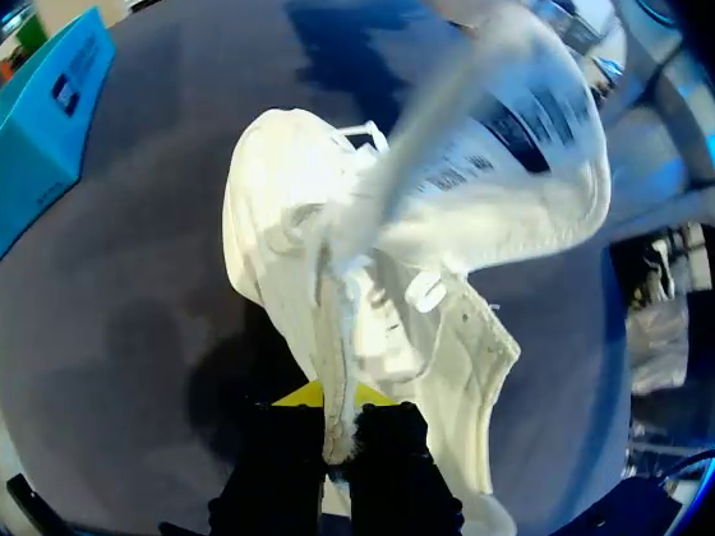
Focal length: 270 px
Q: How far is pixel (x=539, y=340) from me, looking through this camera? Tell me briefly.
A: The camera is separated from pixel (x=539, y=340) by 22 cm.
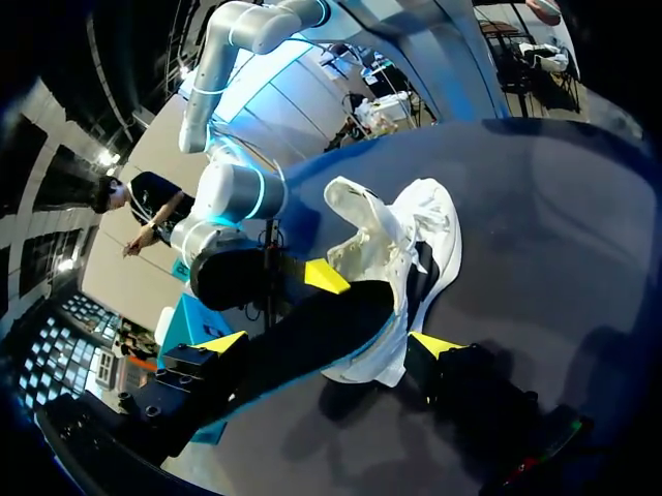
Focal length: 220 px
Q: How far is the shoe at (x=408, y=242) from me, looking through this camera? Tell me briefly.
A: The camera is separated from the shoe at (x=408, y=242) by 20 cm.
